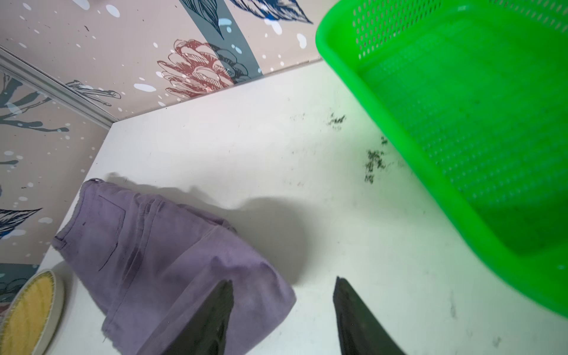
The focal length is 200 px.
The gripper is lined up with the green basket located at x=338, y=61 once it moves 0.064m to the right and 0.096m up.
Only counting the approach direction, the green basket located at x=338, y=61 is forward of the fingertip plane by 0.206m.
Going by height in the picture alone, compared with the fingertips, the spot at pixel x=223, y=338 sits lower.
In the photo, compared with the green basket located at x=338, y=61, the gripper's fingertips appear lower.
